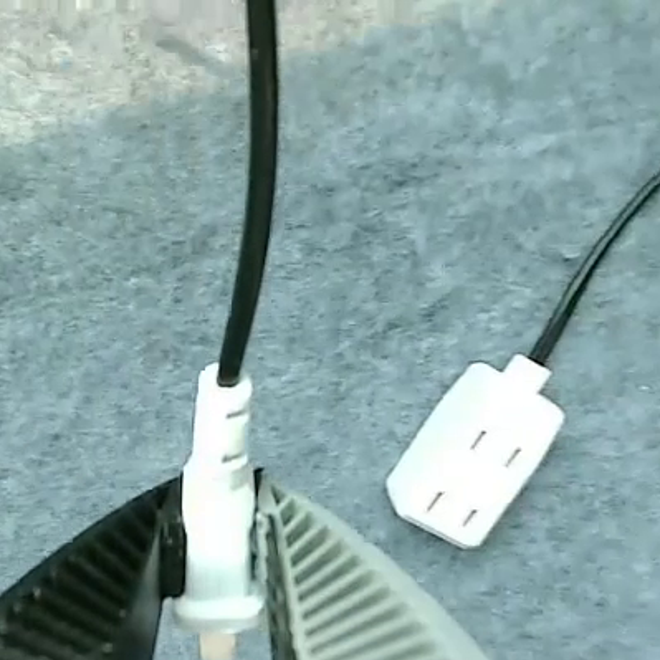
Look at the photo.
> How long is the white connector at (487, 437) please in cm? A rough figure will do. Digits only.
6
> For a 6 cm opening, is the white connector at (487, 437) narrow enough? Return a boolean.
True
